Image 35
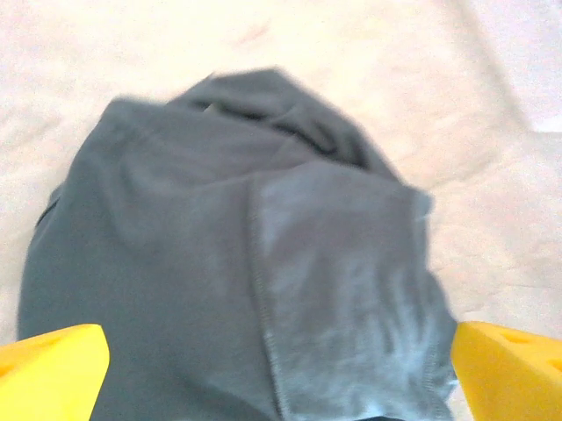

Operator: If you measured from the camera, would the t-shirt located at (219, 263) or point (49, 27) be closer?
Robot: the t-shirt located at (219, 263)
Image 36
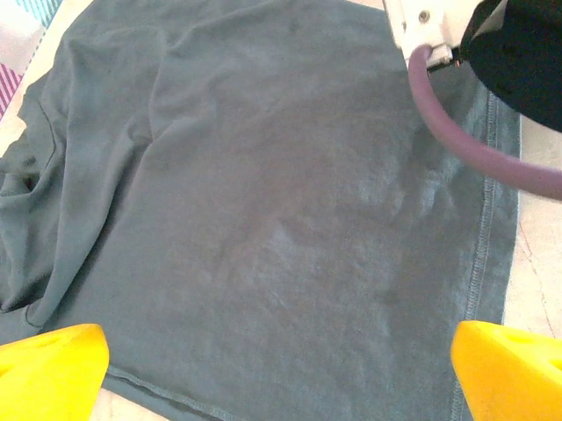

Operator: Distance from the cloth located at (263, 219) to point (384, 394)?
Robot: 6.2 inches
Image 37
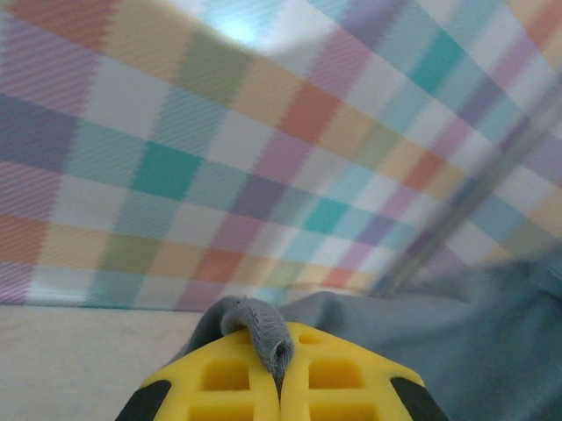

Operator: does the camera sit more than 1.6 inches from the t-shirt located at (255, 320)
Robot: yep
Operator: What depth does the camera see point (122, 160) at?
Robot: 19.4 inches
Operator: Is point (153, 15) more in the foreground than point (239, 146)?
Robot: yep
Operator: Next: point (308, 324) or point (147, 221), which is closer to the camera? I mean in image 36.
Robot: point (308, 324)
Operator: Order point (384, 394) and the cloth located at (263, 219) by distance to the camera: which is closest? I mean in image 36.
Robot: point (384, 394)
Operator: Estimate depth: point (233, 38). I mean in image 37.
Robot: 17.6 inches
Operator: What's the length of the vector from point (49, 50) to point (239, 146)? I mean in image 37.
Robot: 10.6 inches
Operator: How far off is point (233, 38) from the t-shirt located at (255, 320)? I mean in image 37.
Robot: 17.7 inches
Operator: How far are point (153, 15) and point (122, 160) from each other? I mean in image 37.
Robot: 7.7 inches
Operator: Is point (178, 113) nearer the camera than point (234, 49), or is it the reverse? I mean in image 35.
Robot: point (178, 113)
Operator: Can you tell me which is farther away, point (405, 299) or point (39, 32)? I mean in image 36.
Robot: point (39, 32)
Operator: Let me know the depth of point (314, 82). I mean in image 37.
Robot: 20.8 inches
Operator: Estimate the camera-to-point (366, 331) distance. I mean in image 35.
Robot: 8.3 inches
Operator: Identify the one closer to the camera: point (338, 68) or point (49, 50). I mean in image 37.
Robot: point (49, 50)
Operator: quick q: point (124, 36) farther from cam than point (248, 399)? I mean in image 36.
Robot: yep
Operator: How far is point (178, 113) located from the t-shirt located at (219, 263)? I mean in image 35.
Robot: 4.9 inches
